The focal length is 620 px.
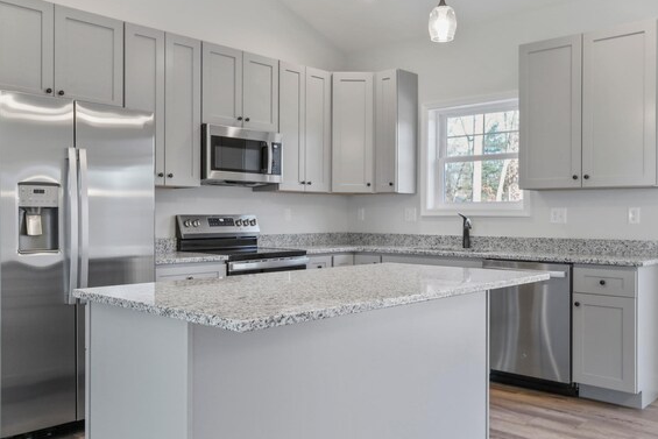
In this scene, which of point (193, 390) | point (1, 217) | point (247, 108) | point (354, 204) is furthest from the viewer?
point (354, 204)

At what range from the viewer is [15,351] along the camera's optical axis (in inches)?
114

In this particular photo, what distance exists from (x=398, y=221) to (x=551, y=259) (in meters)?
1.67

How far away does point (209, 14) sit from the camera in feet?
15.0

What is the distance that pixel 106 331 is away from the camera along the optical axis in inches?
74.1

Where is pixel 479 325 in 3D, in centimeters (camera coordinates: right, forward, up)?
(64, 263, -45)

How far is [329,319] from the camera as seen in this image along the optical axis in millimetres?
1945

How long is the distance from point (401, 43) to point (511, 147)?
1.32m

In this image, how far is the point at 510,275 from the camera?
2.54 m

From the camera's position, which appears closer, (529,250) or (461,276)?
(461,276)

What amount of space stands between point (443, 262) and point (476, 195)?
87 centimetres

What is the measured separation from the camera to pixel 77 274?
3048 mm

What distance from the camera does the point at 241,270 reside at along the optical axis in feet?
12.9

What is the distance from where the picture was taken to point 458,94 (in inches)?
193

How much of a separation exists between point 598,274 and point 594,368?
22.2 inches

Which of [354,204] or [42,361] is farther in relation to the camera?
[354,204]

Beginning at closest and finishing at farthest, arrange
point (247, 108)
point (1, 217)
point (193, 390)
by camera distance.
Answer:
1. point (193, 390)
2. point (1, 217)
3. point (247, 108)

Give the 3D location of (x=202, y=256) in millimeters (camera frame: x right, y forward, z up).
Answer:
(-790, 3813, -232)

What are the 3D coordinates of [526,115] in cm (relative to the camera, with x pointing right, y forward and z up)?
(132, 415, 69)

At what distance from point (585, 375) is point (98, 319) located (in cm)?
297

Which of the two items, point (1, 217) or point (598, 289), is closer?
point (1, 217)

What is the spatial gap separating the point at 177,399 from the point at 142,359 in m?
0.20

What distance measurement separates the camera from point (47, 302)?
2987 millimetres
